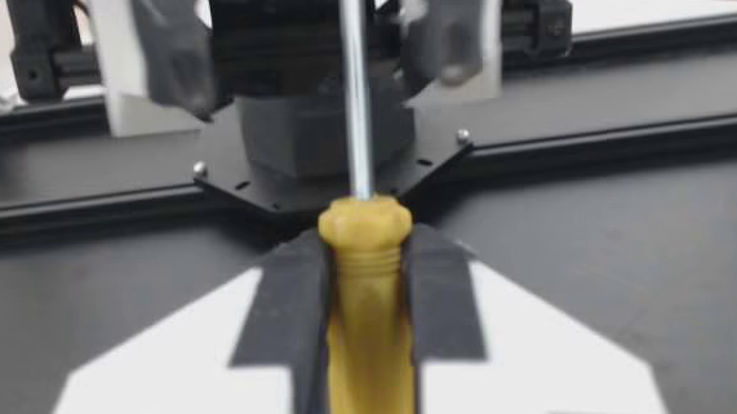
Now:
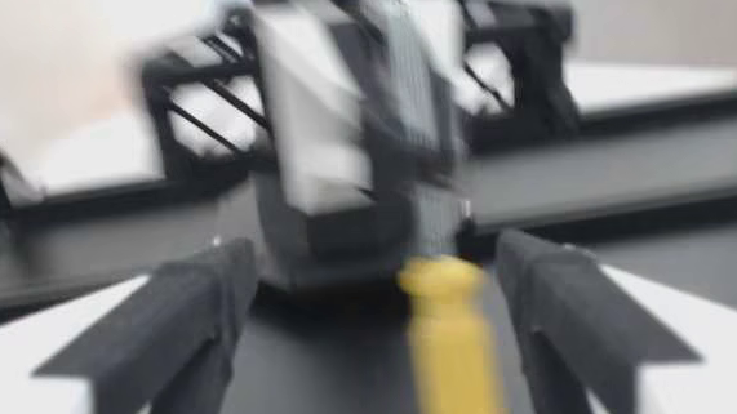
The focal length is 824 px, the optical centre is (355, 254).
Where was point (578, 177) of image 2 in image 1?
[580, 106]
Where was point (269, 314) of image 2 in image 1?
[249, 239]
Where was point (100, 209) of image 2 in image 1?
[74, 125]
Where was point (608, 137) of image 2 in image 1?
[613, 65]
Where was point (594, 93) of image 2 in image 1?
[597, 17]
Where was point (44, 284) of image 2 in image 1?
[12, 202]
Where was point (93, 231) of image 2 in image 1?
[67, 148]
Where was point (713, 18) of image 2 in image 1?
out of view
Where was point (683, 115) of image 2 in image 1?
[692, 44]
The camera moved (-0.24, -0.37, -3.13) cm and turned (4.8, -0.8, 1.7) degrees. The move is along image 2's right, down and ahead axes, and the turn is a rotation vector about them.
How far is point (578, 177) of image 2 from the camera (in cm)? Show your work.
Match in image 1: (580, 106)
Lens distortion: small
With the camera's turn undone = (580, 106) rotated by (-4.8, 0.8, -1.7) degrees = (586, 169)
Parallax in x = 586 - 578 = 8 px, too small to triangulate
Estimated depth ~ 71.7 cm
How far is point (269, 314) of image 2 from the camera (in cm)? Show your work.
Match in image 1: (249, 239)
Lens distortion: small
With the camera's turn undone = (249, 239) rotated by (-4.8, 0.8, -1.7) degrees = (261, 311)
Parallax in x = 261 - 269 = -8 px, too small to triangulate
Estimated depth ~ 59.1 cm
